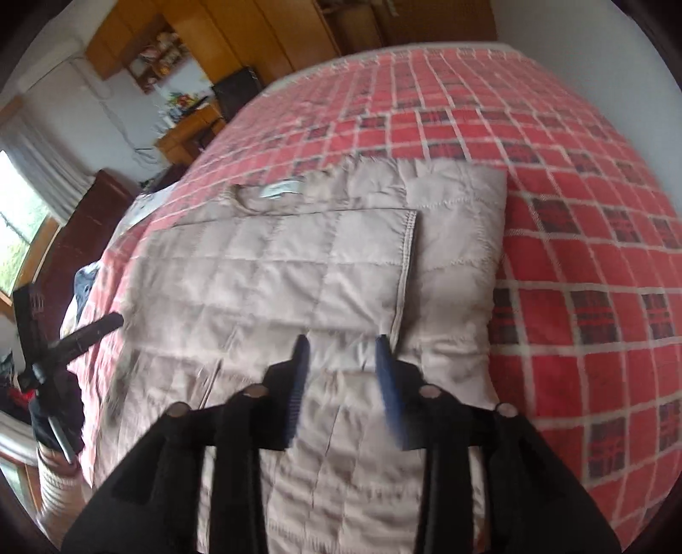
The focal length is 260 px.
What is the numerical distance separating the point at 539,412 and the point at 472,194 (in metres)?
0.164

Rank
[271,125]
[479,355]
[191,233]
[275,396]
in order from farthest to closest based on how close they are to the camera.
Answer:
1. [271,125]
2. [191,233]
3. [479,355]
4. [275,396]

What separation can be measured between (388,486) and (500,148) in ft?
1.145

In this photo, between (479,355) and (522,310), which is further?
(522,310)

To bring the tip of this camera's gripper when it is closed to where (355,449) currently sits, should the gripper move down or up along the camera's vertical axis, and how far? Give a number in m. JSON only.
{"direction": "down", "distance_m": 0.071}

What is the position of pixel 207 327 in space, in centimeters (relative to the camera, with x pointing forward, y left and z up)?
(20.0, 11.6, -4.2)

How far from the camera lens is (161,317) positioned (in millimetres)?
237

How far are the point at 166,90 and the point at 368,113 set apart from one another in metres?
3.396

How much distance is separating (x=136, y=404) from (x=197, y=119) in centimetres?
271.9

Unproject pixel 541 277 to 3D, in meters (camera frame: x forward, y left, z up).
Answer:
(0.161, -0.156, 0.002)

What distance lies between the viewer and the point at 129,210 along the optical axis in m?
1.837

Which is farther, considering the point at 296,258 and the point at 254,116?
the point at 254,116

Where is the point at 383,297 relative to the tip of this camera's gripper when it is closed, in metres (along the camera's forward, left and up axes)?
(0.040, -0.026, 0.025)

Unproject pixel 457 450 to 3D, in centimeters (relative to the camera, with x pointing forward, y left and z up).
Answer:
(5.2, -3.0, -4.4)

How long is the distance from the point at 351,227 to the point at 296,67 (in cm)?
207.2

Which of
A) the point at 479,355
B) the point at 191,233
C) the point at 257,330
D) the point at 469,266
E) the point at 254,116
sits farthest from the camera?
the point at 254,116

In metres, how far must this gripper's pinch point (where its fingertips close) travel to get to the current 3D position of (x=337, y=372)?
0.049

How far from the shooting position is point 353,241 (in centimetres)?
19.5

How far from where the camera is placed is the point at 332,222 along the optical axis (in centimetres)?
21.0

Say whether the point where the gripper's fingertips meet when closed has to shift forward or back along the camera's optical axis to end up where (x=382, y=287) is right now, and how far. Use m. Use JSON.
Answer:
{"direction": "forward", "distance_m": 0.043}

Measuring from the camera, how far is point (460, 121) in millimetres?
294

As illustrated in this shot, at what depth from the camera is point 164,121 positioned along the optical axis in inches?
85.15

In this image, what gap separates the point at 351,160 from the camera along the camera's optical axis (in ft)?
0.917

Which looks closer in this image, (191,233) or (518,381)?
(518,381)

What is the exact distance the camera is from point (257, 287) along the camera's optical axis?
7.93 inches

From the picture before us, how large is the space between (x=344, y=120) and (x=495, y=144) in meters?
0.255

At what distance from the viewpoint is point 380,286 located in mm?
173
